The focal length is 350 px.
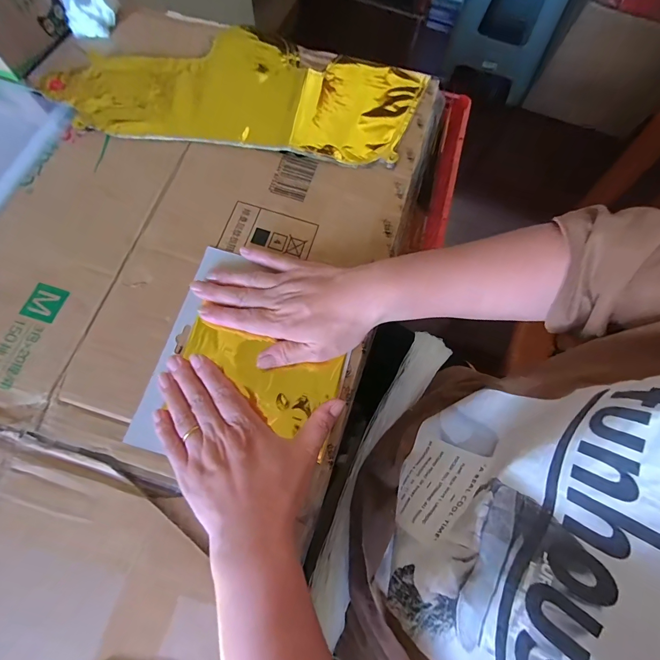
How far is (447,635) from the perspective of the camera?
0.665ft

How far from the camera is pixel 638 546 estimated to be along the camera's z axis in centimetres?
16.4

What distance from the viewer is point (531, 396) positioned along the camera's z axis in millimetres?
303

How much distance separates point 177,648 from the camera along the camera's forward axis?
0.248 m

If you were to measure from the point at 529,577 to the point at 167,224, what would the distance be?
394 mm

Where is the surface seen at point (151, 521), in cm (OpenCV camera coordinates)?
(-13.9, 14.9, 27.2)

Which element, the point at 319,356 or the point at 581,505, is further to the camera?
the point at 319,356

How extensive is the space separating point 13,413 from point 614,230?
19.43 inches

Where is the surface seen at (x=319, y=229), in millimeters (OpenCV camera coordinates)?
(-11, -105, 365)

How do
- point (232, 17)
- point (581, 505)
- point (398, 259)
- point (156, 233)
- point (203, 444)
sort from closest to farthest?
point (581, 505) → point (203, 444) → point (398, 259) → point (156, 233) → point (232, 17)

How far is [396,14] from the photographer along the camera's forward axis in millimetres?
1663

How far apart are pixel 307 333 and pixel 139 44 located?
0.452 meters

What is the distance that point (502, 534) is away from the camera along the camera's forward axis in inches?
7.79

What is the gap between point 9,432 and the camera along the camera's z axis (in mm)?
290

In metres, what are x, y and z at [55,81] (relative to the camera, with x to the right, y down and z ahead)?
(-0.308, -0.280, 0.393)

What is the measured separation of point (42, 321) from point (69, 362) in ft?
0.169

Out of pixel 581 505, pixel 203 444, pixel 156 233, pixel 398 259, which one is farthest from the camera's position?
pixel 156 233

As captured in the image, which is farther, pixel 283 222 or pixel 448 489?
pixel 283 222

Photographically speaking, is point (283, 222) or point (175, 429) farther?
point (283, 222)

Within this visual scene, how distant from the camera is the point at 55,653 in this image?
24.0 centimetres

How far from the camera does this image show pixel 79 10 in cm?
42.3

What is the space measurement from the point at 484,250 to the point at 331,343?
5.92 inches

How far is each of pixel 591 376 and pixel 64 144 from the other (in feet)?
1.824
